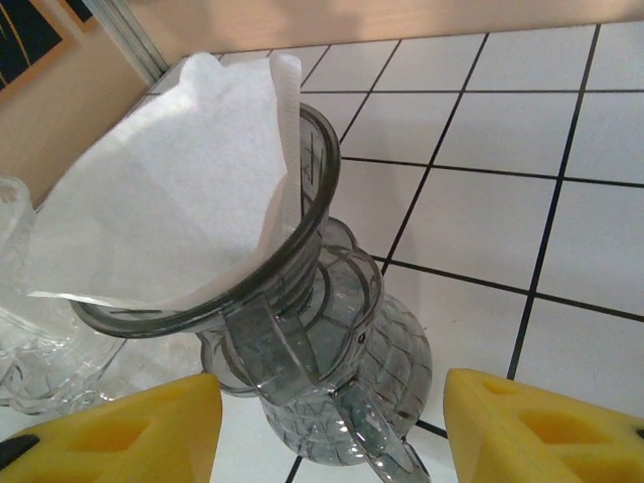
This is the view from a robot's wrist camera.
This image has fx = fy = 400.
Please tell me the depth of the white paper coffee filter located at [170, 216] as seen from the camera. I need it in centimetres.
15 centimetres.
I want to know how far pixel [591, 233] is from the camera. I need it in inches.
10 inches.
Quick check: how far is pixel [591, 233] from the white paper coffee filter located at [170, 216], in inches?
10 inches.
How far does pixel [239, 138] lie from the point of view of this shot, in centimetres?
15 centimetres.
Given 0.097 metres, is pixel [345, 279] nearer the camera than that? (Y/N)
N.
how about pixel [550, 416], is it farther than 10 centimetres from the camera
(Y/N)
N.
